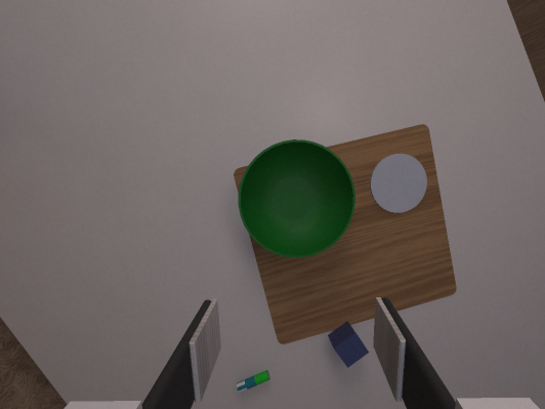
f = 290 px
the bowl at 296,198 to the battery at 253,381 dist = 284mm
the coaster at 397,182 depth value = 423mm
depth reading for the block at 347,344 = 404mm
